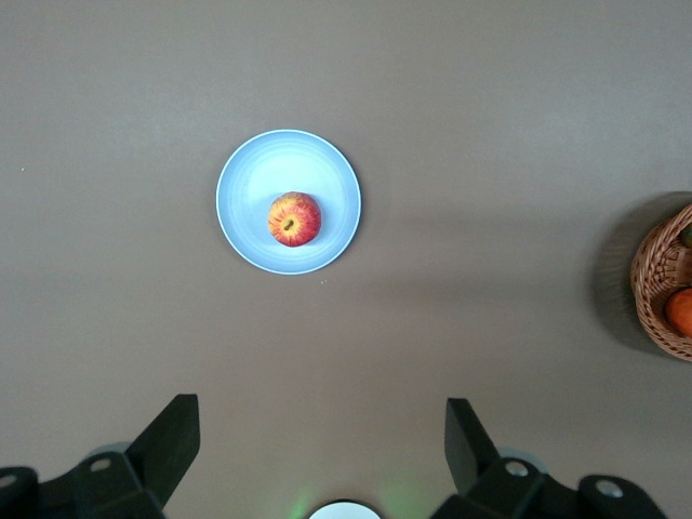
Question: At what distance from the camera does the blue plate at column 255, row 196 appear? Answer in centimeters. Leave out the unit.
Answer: 59.4

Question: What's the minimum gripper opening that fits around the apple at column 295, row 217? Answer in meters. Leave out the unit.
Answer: 0.067

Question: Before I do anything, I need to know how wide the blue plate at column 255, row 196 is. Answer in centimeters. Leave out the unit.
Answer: 20.2

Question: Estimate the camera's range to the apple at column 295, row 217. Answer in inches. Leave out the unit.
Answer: 21.3

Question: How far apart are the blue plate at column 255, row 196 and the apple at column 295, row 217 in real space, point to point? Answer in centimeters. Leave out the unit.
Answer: 9.0

